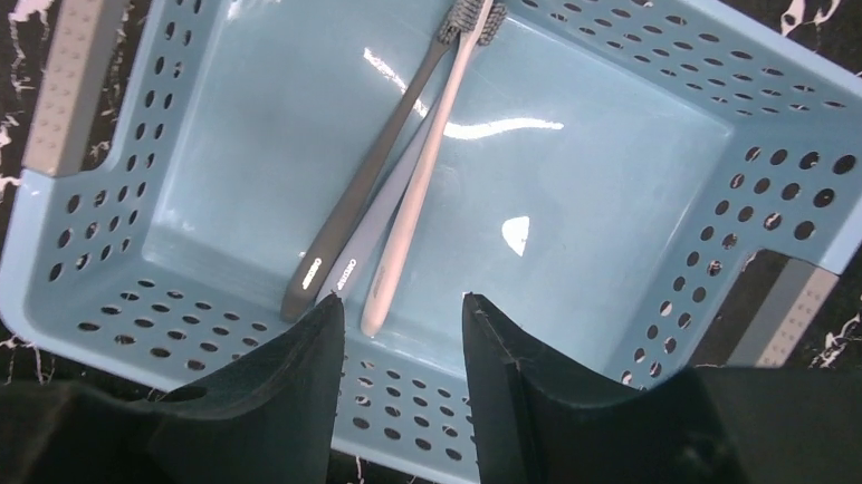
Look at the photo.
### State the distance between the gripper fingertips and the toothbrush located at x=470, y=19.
approx. 144 millimetres

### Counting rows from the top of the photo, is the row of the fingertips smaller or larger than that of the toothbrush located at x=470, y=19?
larger

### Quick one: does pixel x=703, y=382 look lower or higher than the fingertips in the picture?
lower

